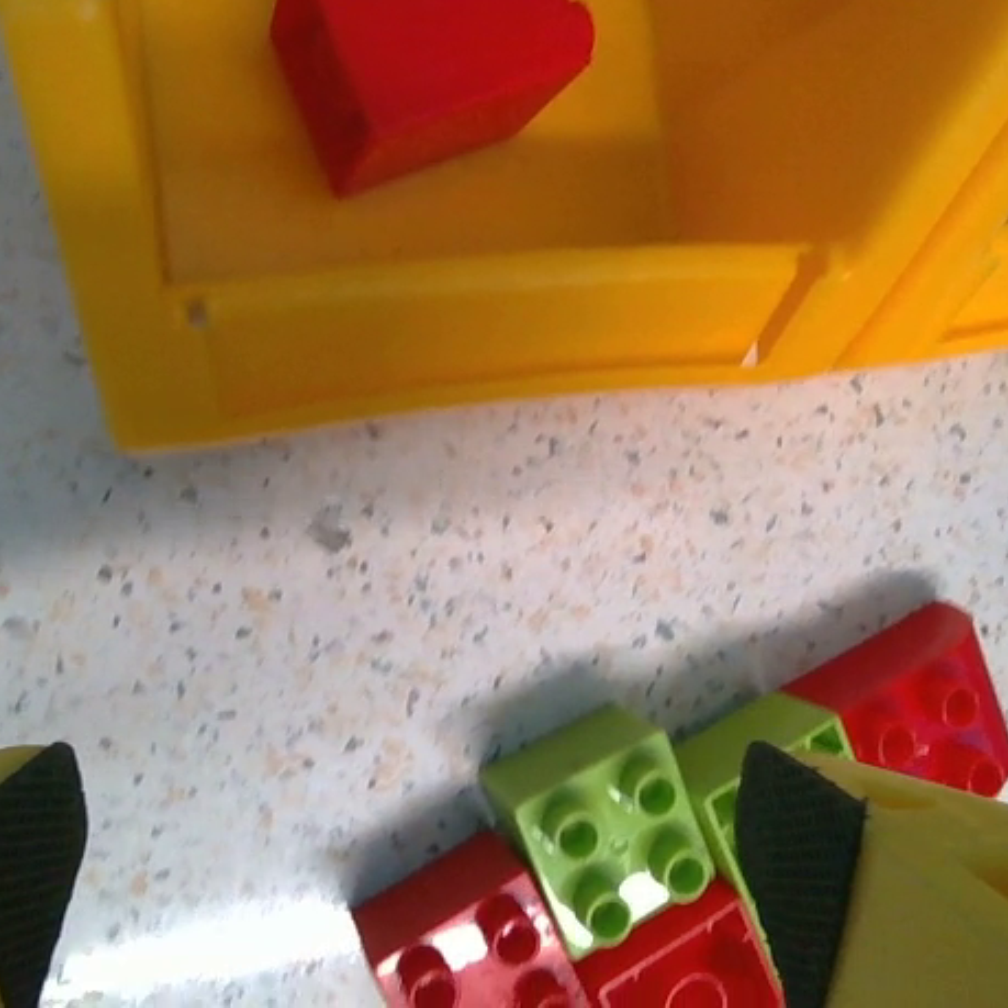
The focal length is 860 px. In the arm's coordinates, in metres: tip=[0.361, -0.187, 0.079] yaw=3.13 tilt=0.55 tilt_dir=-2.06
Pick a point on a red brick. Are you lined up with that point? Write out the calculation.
Red brick: pixel (905, 701)
Where the gripper would land: (315, 668)
Offset right in the image ≈ 0.114 m
Offset up in the image ≈ -0.009 m
Image right, in the arm's axes = (cos(yaw), sin(yaw)) = (cos(3.13), sin(3.13)) = (-1.000, 0.012)
Image up, in the arm's axes = (-sin(yaw), cos(yaw)) = (-0.012, -1.000)
Move = offset right * image right + offset up * image up = 0.114 * (-1.000, 0.012) + (-0.009) * (-0.012, -1.000) = (-0.114, 0.010) m
New position = tip + move = (0.361, -0.187) + (-0.114, 0.010) = (0.247, -0.177) m
Length of the move = sqrt((-0.114)^2 + 0.010^2) = 0.114 m
Lined up (within 0.02 m)? 0.114 >= 0.02, so no
